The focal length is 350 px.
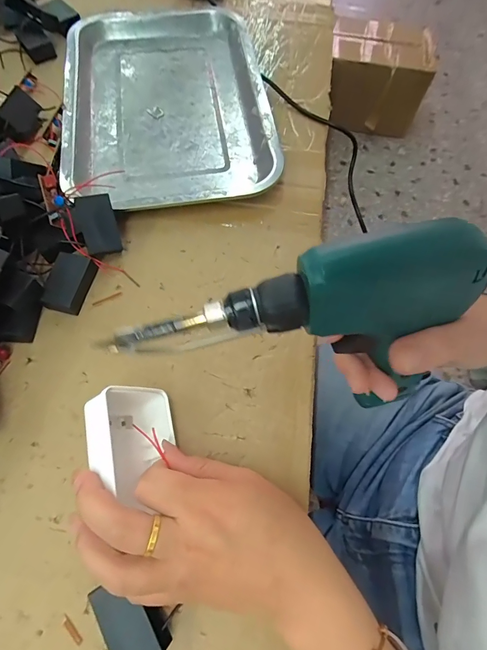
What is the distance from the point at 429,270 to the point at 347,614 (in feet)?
0.59

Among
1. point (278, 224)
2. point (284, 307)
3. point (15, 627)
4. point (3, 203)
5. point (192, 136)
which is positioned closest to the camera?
point (284, 307)

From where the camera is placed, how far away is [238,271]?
31.6cm

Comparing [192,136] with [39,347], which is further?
[192,136]

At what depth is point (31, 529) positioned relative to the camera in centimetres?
22.6

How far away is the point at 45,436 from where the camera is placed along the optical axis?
25.3 centimetres

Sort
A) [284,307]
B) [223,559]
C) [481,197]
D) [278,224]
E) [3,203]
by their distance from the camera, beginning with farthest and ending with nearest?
[481,197] > [278,224] > [3,203] > [223,559] > [284,307]

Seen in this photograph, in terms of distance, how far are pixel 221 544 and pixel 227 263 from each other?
0.717ft

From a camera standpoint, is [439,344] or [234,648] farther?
[234,648]

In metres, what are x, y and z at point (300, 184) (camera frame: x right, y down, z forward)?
(0.057, -0.141, 0.360)

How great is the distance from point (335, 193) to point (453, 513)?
135.8 centimetres

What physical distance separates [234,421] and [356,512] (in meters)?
0.20

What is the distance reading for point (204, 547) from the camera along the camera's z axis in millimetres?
176

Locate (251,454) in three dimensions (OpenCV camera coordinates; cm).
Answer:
(0.5, 9.4, 25.1)

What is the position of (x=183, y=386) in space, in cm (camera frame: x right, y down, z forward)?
(-4.7, 4.8, 27.1)

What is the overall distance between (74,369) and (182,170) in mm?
223

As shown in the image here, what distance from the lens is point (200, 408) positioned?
0.872ft

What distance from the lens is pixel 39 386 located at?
0.875ft

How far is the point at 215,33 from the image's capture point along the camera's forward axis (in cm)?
45.5

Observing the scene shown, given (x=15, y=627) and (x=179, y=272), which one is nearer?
(x=15, y=627)

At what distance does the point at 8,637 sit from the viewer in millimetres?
203

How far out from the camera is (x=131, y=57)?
438 mm

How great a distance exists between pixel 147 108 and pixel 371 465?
467 millimetres
